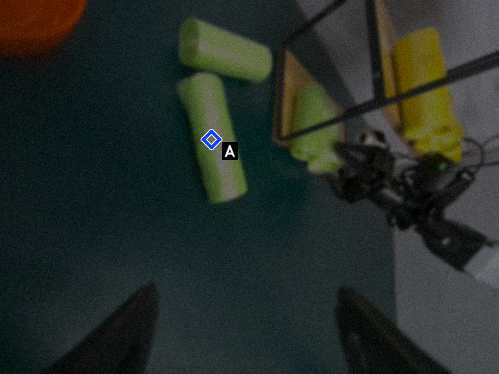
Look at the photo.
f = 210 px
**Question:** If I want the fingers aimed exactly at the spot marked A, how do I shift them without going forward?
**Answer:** Move 42 mm left and 19 mm up to align with the spot marked A.

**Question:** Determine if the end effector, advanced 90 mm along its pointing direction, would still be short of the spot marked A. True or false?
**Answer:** true

